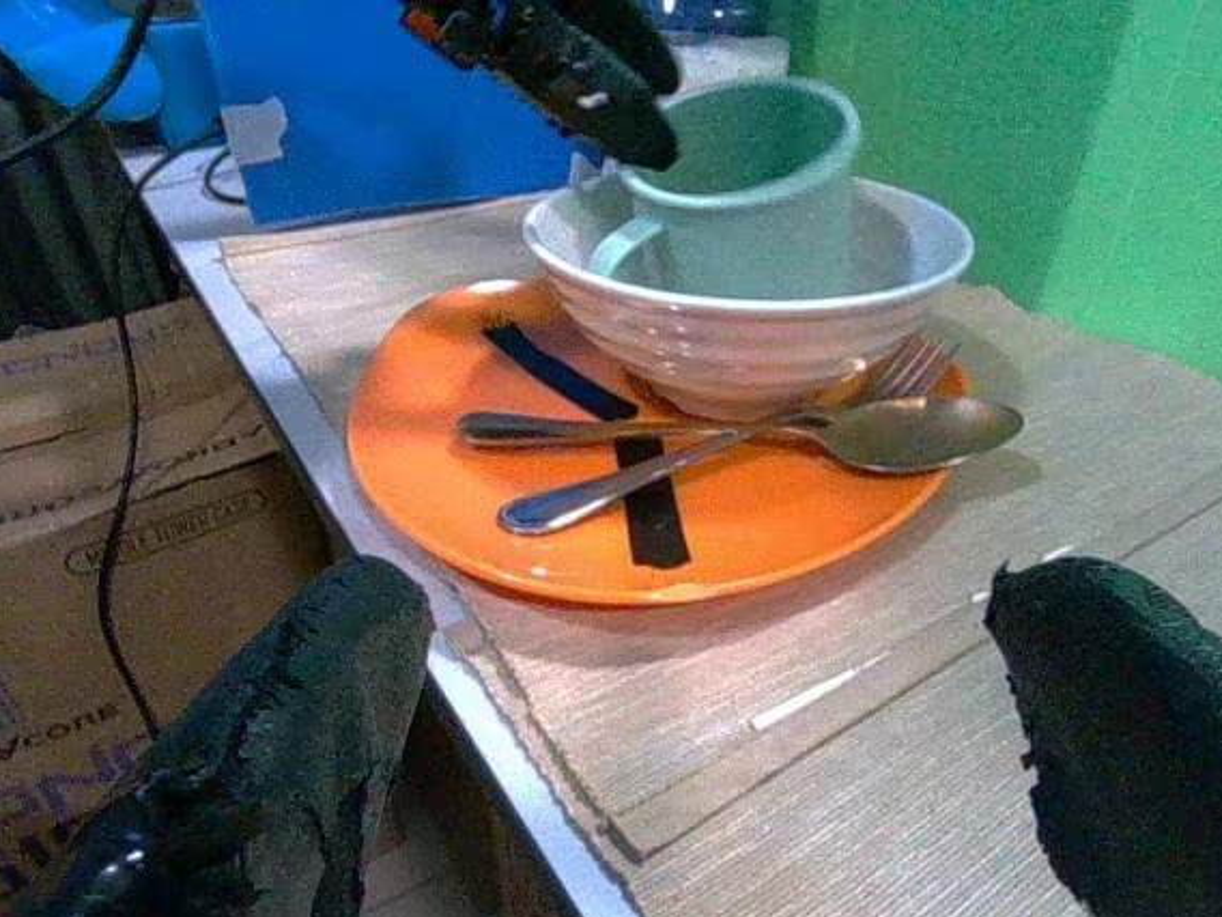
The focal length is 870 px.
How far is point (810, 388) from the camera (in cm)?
28.0
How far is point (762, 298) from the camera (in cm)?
29.8
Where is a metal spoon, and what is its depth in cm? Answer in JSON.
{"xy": [898, 435], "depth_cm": 28.3}
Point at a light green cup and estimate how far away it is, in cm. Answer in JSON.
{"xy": [749, 214], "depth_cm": 28.1}
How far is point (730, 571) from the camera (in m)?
0.251
